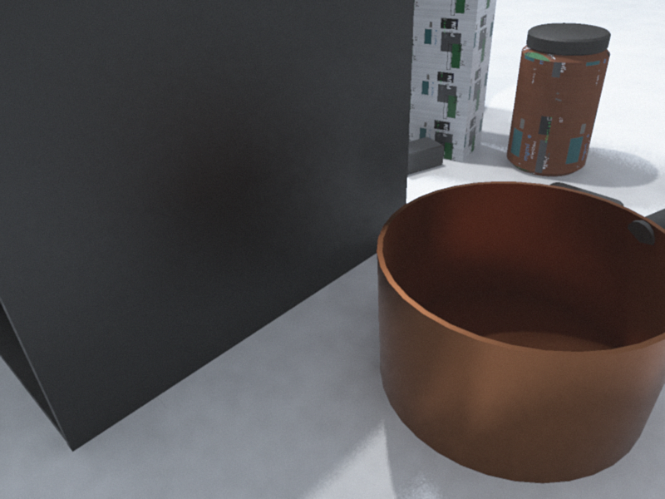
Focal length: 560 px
measured depth of the jar @ 558,97:
54.3 cm.
depth to the pot @ 527,297:
42.0 cm.
d(the pot @ 527,297, the surface at 561,280):
3.0 cm.
